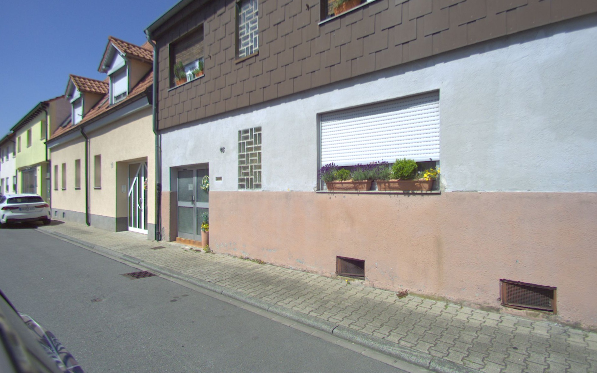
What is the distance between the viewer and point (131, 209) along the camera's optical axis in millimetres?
11538

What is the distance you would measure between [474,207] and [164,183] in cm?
779

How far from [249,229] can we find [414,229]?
3.33 meters

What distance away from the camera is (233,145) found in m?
6.76

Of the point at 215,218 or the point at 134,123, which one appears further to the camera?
the point at 134,123

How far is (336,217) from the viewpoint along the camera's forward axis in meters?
4.97

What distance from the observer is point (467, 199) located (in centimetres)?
378

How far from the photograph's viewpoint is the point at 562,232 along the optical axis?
3192 mm

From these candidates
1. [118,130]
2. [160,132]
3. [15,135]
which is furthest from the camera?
[15,135]

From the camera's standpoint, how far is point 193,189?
8.15 meters

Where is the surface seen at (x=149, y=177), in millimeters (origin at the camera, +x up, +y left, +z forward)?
(225, 4296, 9253)

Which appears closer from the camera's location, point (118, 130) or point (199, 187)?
point (199, 187)

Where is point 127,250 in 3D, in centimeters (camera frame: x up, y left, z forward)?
(-213, 559, 1039)

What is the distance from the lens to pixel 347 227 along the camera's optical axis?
485cm

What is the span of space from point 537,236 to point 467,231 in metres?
0.67

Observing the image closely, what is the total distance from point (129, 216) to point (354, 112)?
9.85 m

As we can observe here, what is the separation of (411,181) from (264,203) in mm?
2911

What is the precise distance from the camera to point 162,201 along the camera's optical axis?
8.88m

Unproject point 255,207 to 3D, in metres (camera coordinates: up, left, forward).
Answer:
(-0.43, 0.77, 6.26)

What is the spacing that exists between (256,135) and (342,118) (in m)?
2.07

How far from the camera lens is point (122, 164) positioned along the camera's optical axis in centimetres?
1134

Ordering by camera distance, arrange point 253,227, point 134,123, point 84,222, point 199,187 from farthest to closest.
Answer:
point 84,222 > point 134,123 > point 199,187 > point 253,227

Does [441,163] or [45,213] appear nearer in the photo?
[441,163]
